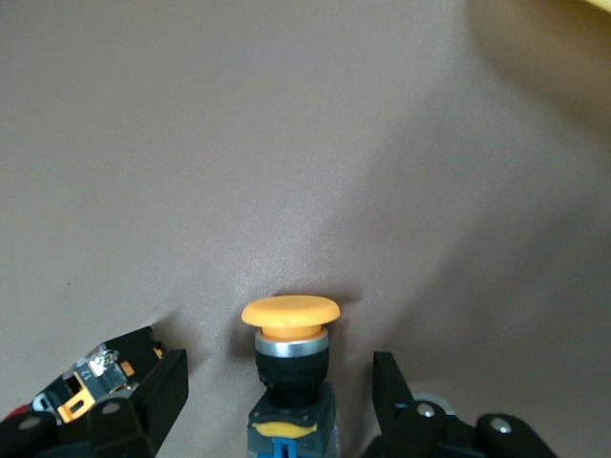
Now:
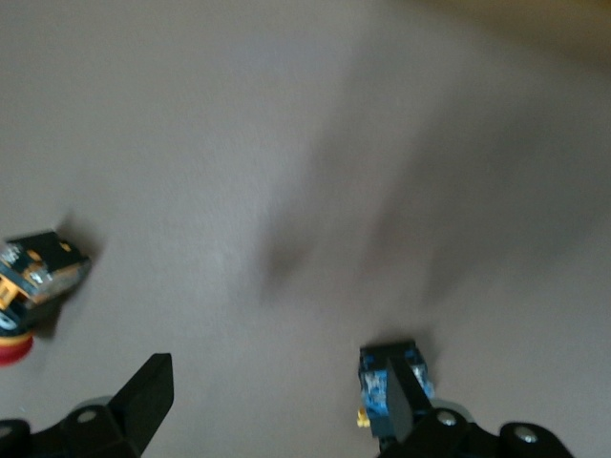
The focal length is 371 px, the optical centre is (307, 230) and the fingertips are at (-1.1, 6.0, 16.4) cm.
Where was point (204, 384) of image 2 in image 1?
out of view
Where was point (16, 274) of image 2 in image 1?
[100, 390]
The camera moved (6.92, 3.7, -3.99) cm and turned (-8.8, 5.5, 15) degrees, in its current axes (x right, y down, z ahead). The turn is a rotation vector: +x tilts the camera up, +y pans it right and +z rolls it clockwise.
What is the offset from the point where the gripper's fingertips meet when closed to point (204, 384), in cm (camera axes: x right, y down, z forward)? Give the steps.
Same point in image 1: out of view, so can't triangulate
Estimated depth ≈ 23.1 cm
Right of the camera = (x − centre x) × depth ÷ focal length = (204 − 307) × 23.1 ÷ 371 = -6.4 cm
Down from the camera = (y − centre y) × depth ÷ focal length = (384 − 230) × 23.1 ÷ 371 = 9.6 cm
From the fingertips = (right, down, depth) − fingertips = (-6.4, 9.6, 23.1) − (-1.1, 6.0, 16.4) = (-5.3, 3.6, 6.7) cm
Would closing now pinch that exact spot? no
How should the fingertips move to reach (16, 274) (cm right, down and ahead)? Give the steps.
Same point in image 1: (100, 390)
Lens distortion: small
With the camera's turn undone = (100, 390) rotated by (8.8, -5.5, -15) degrees = (108, 384)
Parallax in y = 384 − 274 = 110 px
Pixels from centre = 384 − 230 = 154 px
Depth = (focal length × move down − pixels from centre × move ahead) ÷ parallax = (371 × 3.7 − 154 × (-3.99)) ÷ 110 = (1372.7 − (-614.46)) ÷ 110 = 1987.16 ÷ 110 = 18.1 cm
Right of the camera ≈ -14.4 cm
Down from the camera ≈ 2.2 cm
From the fingertips = (right, down, depth) − fingertips = (-14.4, 2.2, 18.1) − (-1.1, 6.0, 16.4) = (-13.3, -3.8, 1.7) cm
Would closing now pinch that exact spot? no
